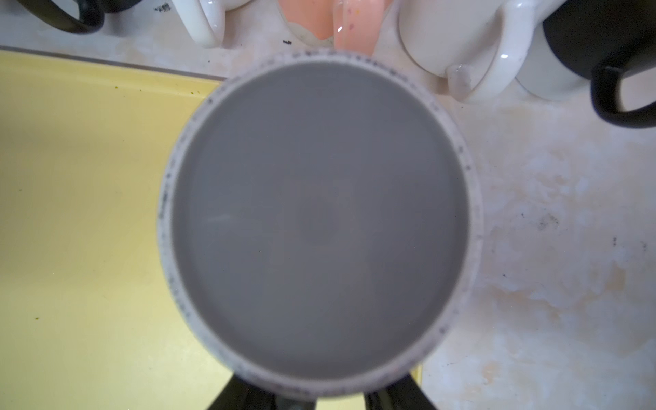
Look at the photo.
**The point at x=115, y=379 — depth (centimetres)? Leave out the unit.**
15.3

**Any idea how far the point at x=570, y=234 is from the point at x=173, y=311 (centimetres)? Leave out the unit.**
29.0

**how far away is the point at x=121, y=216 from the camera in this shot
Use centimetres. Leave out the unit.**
16.4

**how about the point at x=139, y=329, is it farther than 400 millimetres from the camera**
no

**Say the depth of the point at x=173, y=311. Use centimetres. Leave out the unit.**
15.8

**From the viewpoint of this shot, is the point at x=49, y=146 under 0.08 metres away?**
no

